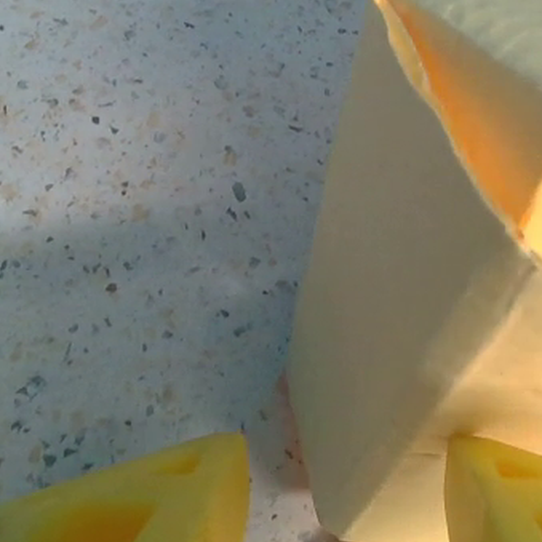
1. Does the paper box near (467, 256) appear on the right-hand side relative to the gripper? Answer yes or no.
yes
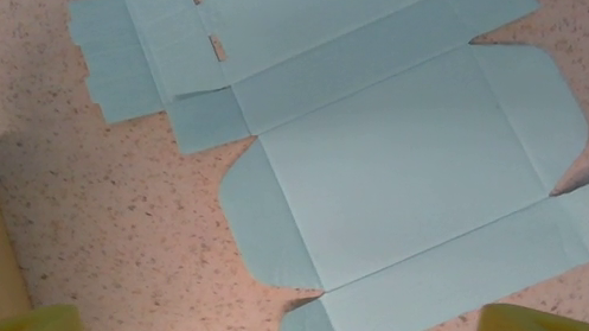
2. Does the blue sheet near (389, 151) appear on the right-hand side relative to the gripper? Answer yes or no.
yes
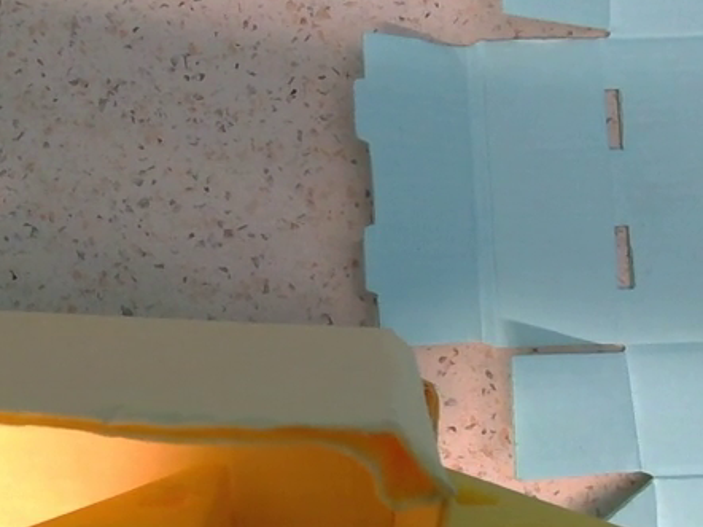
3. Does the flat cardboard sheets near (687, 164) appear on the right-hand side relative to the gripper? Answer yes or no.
yes
